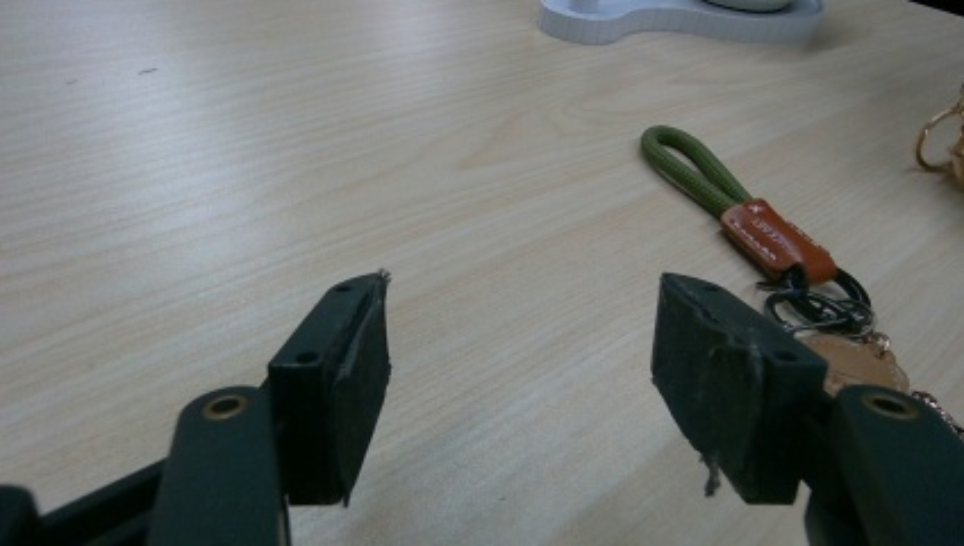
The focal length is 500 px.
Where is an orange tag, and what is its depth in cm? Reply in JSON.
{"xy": [767, 237], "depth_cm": 17.8}
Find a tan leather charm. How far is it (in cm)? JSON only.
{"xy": [862, 365], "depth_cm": 14.6}
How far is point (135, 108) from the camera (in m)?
0.222
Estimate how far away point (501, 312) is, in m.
0.158
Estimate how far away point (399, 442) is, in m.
0.125
